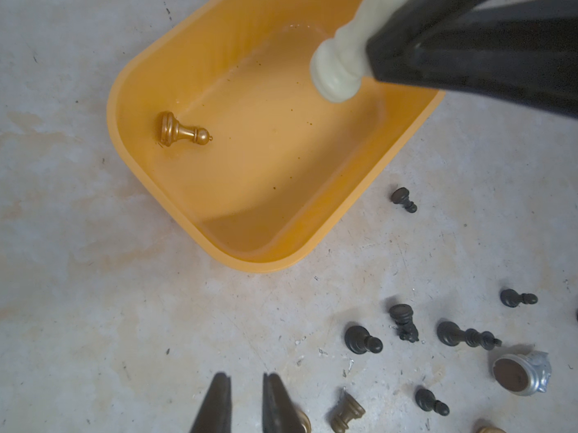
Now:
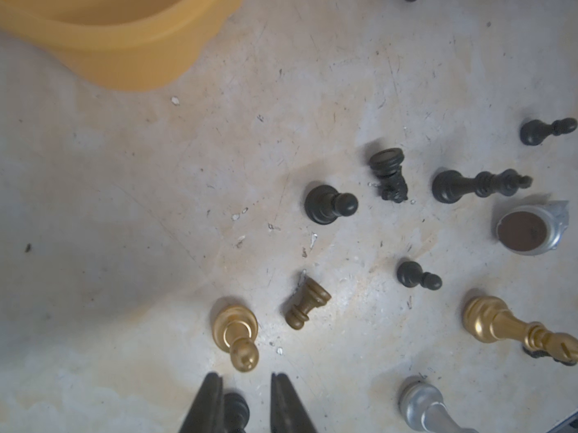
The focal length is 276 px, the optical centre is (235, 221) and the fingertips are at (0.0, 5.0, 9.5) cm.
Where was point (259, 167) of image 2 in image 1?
[314, 309]
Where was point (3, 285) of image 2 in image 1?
[149, 375]
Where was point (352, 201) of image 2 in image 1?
[379, 343]
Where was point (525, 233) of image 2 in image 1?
[513, 377]
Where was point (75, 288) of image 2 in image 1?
[190, 382]
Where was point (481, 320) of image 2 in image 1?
out of view
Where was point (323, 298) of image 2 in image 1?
[359, 411]
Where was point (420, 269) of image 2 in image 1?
[433, 397]
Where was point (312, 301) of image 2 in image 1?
[351, 413]
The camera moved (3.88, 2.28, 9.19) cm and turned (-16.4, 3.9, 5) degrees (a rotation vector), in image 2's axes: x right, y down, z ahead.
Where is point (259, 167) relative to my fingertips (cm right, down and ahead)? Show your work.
Match in image 1: (314, 309)
Lens distortion: small, but non-square pixels can throw off triangulation
Estimated depth ~ 15.0 cm
Right of the camera = (x - centre x) * depth / focal length = (259 - 235) * 15.0 / 276 = 1.3 cm
Down from the camera = (y - centre y) * depth / focal length = (167 - 221) * 15.0 / 276 = -2.9 cm
From the fingertips = (right, down, depth) - fingertips = (1.3, -2.9, 15.0) - (0.0, 5.0, 9.5) = (1.3, -7.9, 5.5) cm
Is that point where the fingertips would close? no
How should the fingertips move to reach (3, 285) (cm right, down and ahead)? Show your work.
Match in image 1: (149, 375)
Lens distortion: small
Without the rotation = (149, 375) rotated by (16.4, -3.9, -5) degrees = (148, 292)
Disparity in x = 148 - 3 = 145 px
Pixels from centre = 148 - 235 = -87 px
Depth = (focal length * move right - pixels from centre * move ahead) / disparity = (276 * 3.88 - (-87) * 9.19) / 145 = (1070.88 - (-799.53)) / 145 = 1870.41 / 145 = 12.9 cm
Right of the camera ~ -10.9 cm
Down from the camera ~ 2.8 cm
From the fingertips = (right, down, depth) - fingertips = (-10.9, 2.8, 12.9) - (0.0, 5.0, 9.5) = (-10.9, -2.2, 3.4) cm
Is that point where the fingertips would close? no
